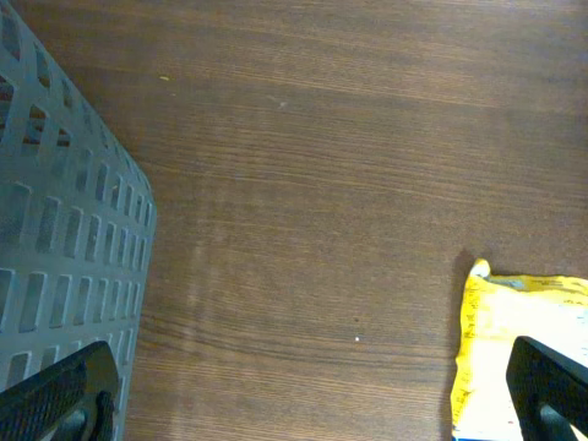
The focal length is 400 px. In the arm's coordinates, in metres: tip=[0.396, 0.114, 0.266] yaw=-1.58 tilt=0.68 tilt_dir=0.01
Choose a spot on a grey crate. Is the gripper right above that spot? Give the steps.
Grey crate: at (39, 218)
Going straight down, the gripper lands at: (317, 326)
Offset right in the image ≈ -0.137 m
Offset up in the image ≈ 0.055 m
Image right, in the arm's axes = (cos(yaw), sin(yaw)) = (cos(-1.58), sin(-1.58)) = (-0.009, -1.000)
Image up, in the arm's axes = (-sin(yaw), cos(yaw)) = (1.000, -0.009)
Move = offset right · image right + offset up · image up = -0.137 · (-0.009, -1.000) + 0.055 · (1.000, -0.009) = (0.056, 0.137) m
Goal = tip + move = (0.396, 0.114) + (0.056, 0.137) = (0.452, 0.251) m
Distance to move = √(0.056² + 0.137²) = 0.148 m
Lined up (within 0.02 m)? 0.148 ≥ 0.02, so no
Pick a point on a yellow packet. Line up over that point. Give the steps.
Yellow packet: at (516, 305)
Going straight down, the gripper lands at: (317, 326)
Offset right in the image ≈ 0.173 m
Offset up in the image ≈ 0.020 m
Image right, in the arm's axes = (cos(yaw), sin(yaw)) = (cos(-1.58), sin(-1.58)) = (-0.009, -1.000)
Image up, in the arm's axes = (-sin(yaw), cos(yaw)) = (1.000, -0.009)
Move = offset right · image right + offset up · image up = 0.173 · (-0.009, -1.000) + 0.020 · (1.000, -0.009) = (0.018, -0.173) m
Goal = tip + move = (0.396, 0.114) + (0.018, -0.173) = (0.414, -0.059) m
Distance to move = √(0.018² + (-0.173)²) = 0.174 m
Lined up to begin with (within 0.02 m)? 0.174 ≥ 0.02, so no
